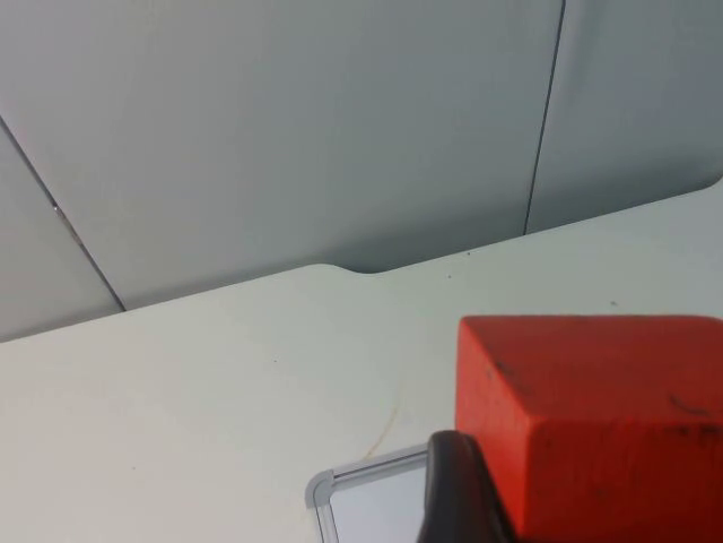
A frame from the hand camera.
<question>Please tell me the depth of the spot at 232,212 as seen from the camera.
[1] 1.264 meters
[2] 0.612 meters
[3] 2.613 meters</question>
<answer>[2] 0.612 meters</answer>
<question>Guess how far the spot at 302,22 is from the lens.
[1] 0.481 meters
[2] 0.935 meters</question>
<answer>[1] 0.481 meters</answer>
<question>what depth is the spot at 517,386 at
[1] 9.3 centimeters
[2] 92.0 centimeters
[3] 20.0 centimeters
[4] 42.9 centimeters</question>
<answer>[1] 9.3 centimeters</answer>
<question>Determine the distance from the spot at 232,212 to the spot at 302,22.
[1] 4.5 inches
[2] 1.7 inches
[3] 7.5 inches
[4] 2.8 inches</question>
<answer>[3] 7.5 inches</answer>
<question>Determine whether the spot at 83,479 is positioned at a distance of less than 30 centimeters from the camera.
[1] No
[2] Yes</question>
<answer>[1] No</answer>
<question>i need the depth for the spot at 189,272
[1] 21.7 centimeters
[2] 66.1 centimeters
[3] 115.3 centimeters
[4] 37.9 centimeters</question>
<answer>[2] 66.1 centimeters</answer>
